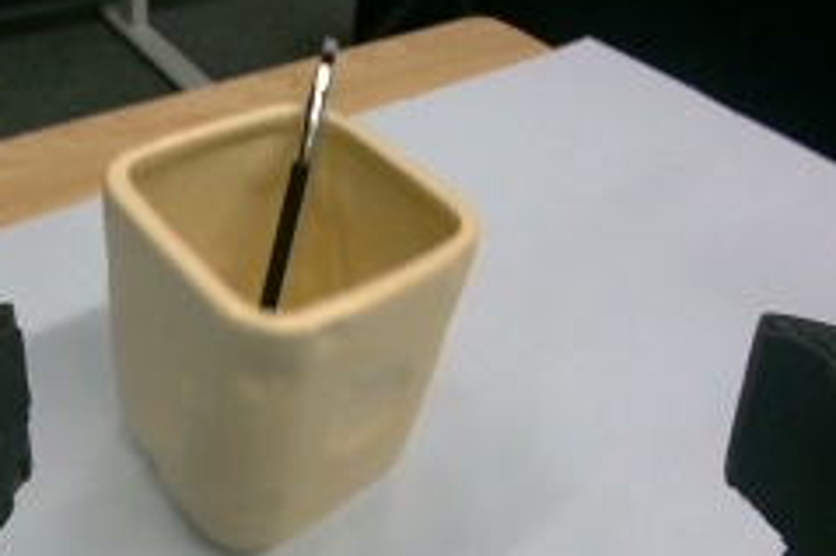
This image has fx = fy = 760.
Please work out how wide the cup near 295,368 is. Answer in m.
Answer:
around 0.120 meters
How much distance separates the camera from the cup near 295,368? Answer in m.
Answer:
around 0.178 meters
